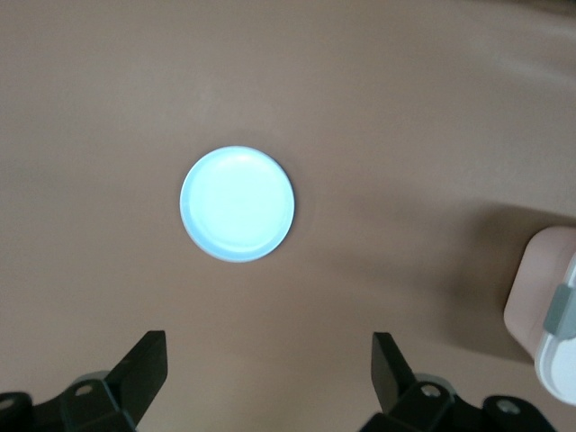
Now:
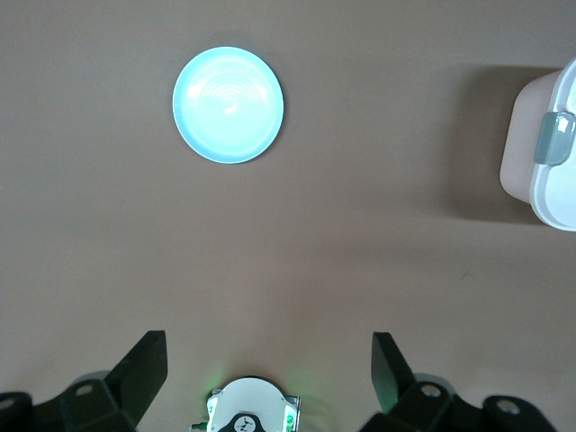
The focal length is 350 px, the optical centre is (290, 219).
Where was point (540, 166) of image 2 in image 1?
[549, 336]
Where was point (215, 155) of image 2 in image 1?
[216, 248]
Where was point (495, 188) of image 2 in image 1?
[498, 323]
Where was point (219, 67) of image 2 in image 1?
[234, 163]
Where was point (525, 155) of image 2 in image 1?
[533, 308]
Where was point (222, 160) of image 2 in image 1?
[223, 255]
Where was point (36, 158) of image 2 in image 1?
[32, 220]
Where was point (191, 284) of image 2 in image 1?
[170, 370]
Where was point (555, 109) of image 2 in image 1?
[570, 284]
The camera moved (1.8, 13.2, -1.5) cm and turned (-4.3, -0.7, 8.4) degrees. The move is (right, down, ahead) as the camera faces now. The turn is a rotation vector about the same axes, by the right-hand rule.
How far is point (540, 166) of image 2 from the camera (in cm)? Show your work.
Same point in image 1: (549, 336)
Lens distortion: small
Without the rotation = (549, 336) rotated by (4.3, 0.7, -8.4) degrees = (563, 270)
Disparity in y = 270 - 166 = 104 px
Pixels from centre = 270 - 219 = 51 px
Depth = (focal length * move down - pixels from centre * move ahead) / disparity = (350 * 13.2 - 51 * (-1.5)) / 104 = (4620 - (-76.5)) / 104 = 4696.5 / 104 = 45.2 cm
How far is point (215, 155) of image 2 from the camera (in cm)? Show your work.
Same point in image 1: (216, 248)
Lens distortion: small
Without the rotation = (216, 248) rotated by (4.3, 0.7, -8.4) degrees = (224, 232)
Disparity in y = 232 - 155 = 77 px
Pixels from centre = 232 - 219 = 13 px
Depth = (focal length * move down - pixels from centre * move ahead) / disparity = (350 * 13.2 - 13 * (-1.5)) / 77 = (4620 - (-19.5)) / 77 = 4639.5 / 77 = 60.3 cm
